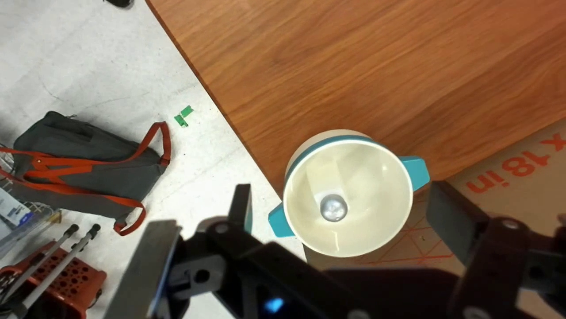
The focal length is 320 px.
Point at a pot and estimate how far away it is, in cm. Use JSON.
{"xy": [380, 194], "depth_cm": 36.3}
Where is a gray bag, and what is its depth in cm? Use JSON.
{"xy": [101, 177], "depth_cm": 98.7}
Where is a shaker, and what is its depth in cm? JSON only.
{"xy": [328, 188], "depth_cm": 31.6}
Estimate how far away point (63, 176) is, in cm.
93.3
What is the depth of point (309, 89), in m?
0.338
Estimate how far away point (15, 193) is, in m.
0.941
